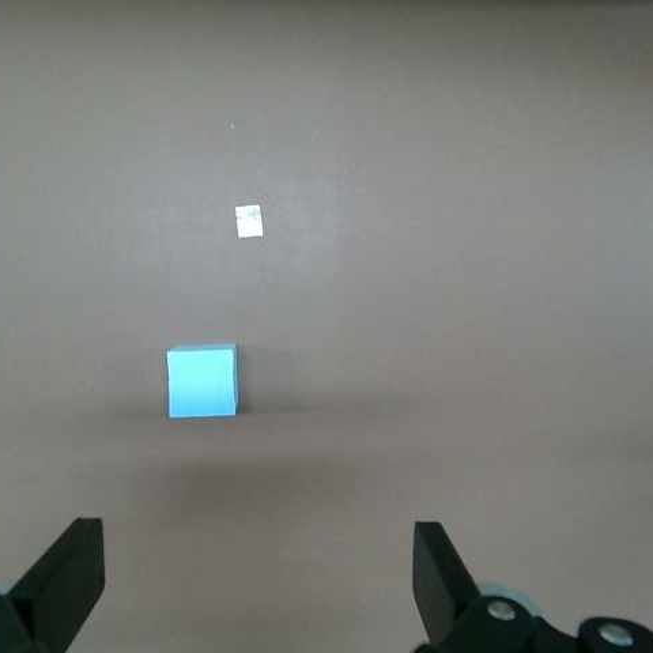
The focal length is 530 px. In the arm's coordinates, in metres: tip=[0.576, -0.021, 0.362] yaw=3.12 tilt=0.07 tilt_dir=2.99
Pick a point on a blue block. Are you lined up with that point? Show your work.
Blue block: pixel (203, 370)
Spot straight below the gripper: (258, 359)
Error right in the image ≈ -0.050 m
Error up in the image ≈ -0.001 m
Image right, in the arm's axes = (cos(yaw), sin(yaw)) = (cos(3.12), sin(3.12)) = (-1.000, 0.022)
Image up, in the arm's axes = (-sin(yaw), cos(yaw)) = (-0.022, -1.000)
Move = error right * image right + error up * image up = -0.050 * (-1.000, 0.022) + (-0.001) * (-0.022, -1.000) = (0.050, 0.000) m
Goal = tip + move = (0.576, -0.021) + (0.050, 0.000) = (0.626, -0.021) m
Distance to move = sqrt(0.050^2 + 0.000^2) = 0.050 m
Lined up (within 0.02 m)? 0.050 >= 0.02, so no
